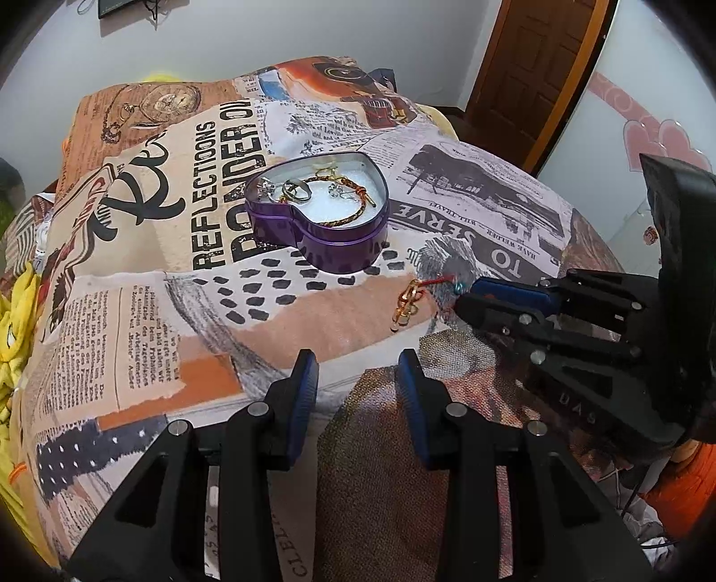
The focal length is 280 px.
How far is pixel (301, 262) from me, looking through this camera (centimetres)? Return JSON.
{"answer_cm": 17.6}
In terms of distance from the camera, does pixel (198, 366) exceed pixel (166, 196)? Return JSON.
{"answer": false}
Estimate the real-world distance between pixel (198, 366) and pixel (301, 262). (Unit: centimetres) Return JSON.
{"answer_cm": 9.5}
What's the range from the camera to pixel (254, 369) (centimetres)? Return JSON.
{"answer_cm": 11.5}
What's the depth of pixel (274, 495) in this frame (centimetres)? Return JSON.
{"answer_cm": 7.8}
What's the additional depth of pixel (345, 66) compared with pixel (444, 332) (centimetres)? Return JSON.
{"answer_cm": 40.4}
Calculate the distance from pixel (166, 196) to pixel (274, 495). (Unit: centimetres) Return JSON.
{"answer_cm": 23.7}
